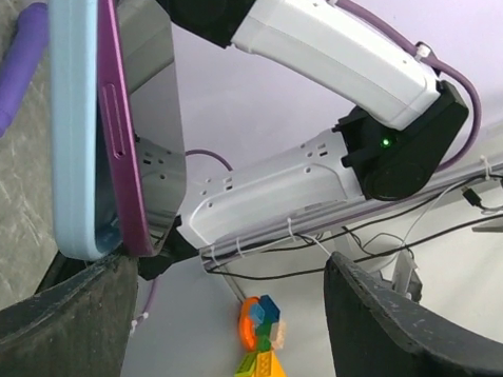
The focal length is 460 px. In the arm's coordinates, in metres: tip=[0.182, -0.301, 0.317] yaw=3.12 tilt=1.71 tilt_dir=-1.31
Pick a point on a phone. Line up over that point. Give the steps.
Phone: pixel (117, 138)
Spot straight below the gripper: left of the picture
Error right in the picture ≈ -0.053 m (as if seen from straight overhead; perspective puts the point's pixel right of the landing spot)
Error up in the picture ≈ -0.008 m
Picture right, in the arm's axes = (cos(yaw), sin(yaw)) = (cos(3.12), sin(3.12)) = (-1.000, 0.022)
Picture up, in the arm's axes = (-sin(yaw), cos(yaw)) = (-0.022, -1.000)
Move = error right × picture right + error up × picture up = -0.053 × (-1.000, 0.022) + (-0.008) × (-0.022, -1.000) = (0.053, 0.007) m
New position = tip + move = (0.182, -0.301) + (0.053, 0.007) = (0.235, -0.294) m
Length of the move = √(0.053² + 0.007²) = 0.053 m
Lined up to begin with (within 0.02 m)? 0.053 ≥ 0.02, so no
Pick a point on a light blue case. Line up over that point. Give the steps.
Light blue case: pixel (86, 233)
Spot straight below the gripper: left of the picture
Error right in the picture ≈ -0.037 m (as if seen from straight overhead; perspective puts the point's pixel right of the landing spot)
Error up in the picture ≈ -0.018 m
Picture right, in the arm's axes = (cos(yaw), sin(yaw)) = (cos(3.12), sin(3.12)) = (-1.000, 0.022)
Picture up, in the arm's axes = (-sin(yaw), cos(yaw)) = (-0.022, -1.000)
Move = error right × picture right + error up × picture up = -0.037 × (-1.000, 0.022) + (-0.018) × (-0.022, -1.000) = (0.037, 0.017) m
New position = tip + move = (0.182, -0.301) + (0.037, 0.017) = (0.219, -0.284) m
Length of the move = √(0.037² + 0.017²) = 0.041 m
Lined up to begin with (within 0.02 m)? 0.041 ≥ 0.02, so no
